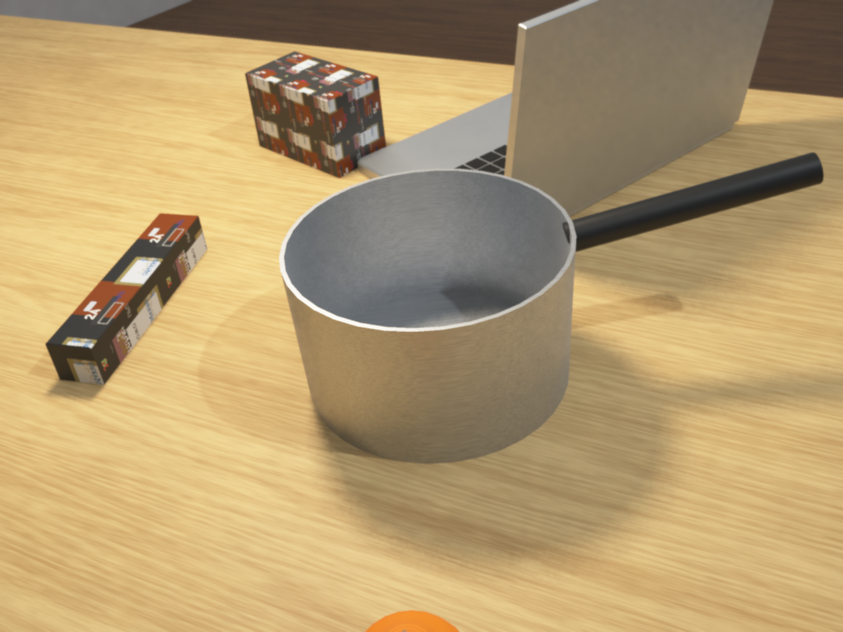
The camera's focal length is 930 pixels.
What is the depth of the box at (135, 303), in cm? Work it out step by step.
Actual size ≈ 5.2 cm
Opposite edges: (105, 276), (153, 319)
Apparent size = sqrt((153 - 105)^2 + (319 - 276)^2) = 64 px
Distance = focal length * actual size / apparent size = 930 * 5.2 / 64 = 75.6 cm
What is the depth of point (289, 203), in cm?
91.8
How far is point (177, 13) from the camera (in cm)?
360.5
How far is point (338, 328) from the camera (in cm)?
57.0
